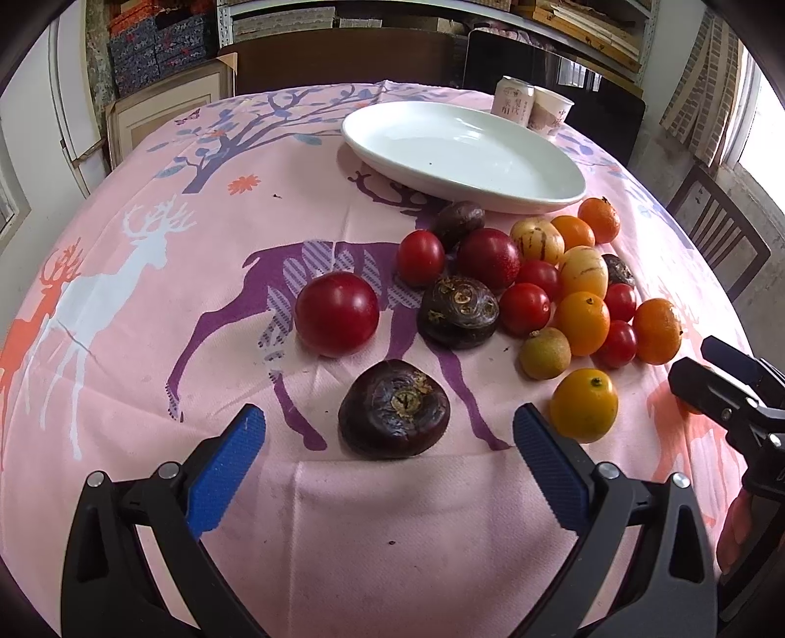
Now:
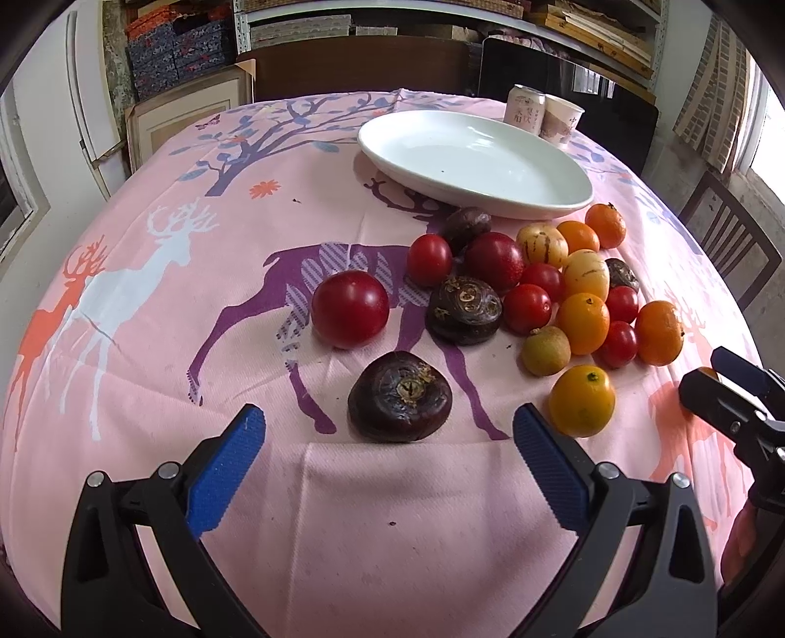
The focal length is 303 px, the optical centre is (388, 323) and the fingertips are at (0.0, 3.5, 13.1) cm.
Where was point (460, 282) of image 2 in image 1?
[455, 282]
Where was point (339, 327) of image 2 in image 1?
[325, 333]
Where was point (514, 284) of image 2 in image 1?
[510, 283]
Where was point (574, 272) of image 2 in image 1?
[571, 269]
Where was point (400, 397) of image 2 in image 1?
[395, 411]
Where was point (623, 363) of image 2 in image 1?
[622, 364]
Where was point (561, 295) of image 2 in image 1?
[559, 294]
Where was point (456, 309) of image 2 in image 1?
[451, 312]
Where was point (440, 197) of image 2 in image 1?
[429, 190]
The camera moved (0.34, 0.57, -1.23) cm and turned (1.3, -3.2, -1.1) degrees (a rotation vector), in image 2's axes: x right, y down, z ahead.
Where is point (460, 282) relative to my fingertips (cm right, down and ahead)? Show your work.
Match in image 1: (455, 282)
Lens distortion: small
With the camera's turn undone = (455, 282) rotated by (-1.3, 3.2, 1.1) degrees = (473, 290)
Disparity in x = 473 - 460 = 13 px
Pixels from centre = 473 - 388 = 85 px
Depth = (focal length * move right - pixels from centre * move ahead) / disparity = (303 * 0.34 - 85 * (-1.23)) / 13 = (103.02 - (-104.55)) / 13 = 207.57 / 13 = 16.0 cm
Right of the camera = (x - centre x) * depth / focal length = (460 - 388) * 16.0 / 303 = 3.8 cm
Down from the camera = (y - centre y) * depth / focal length = (282 - 323) * 16.0 / 303 = -2.2 cm
Offset = (right, down, depth) - fingertips = (3.8, -2.2, 16.0) - (0.0, 3.5, 13.1) = (3.8, -5.7, 2.9) cm
Is that point where the fingertips would close? no
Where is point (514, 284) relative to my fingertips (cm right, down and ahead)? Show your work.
Match in image 1: (510, 283)
Lens distortion: small
With the camera's turn undone = (510, 283) rotated by (-1.3, 3.2, 1.1) degrees = (530, 292)
Disparity in x = 530 - 514 = 16 px
Pixels from centre = 530 - 388 = 142 px
Depth = (focal length * move right - pixels from centre * move ahead) / disparity = (303 * 0.34 - 142 * (-1.23)) / 16 = (103.02 - (-174.66)) / 16 = 277.68 / 16 = 17.4 cm
Right of the camera ≈ 7.8 cm
Down from the camera ≈ -2.4 cm
Offset = (right, down, depth) - fingertips = (7.8, -2.4, 17.4) - (0.0, 3.5, 13.1) = (7.8, -5.9, 4.3) cm
Is that point where the fingertips would close? no
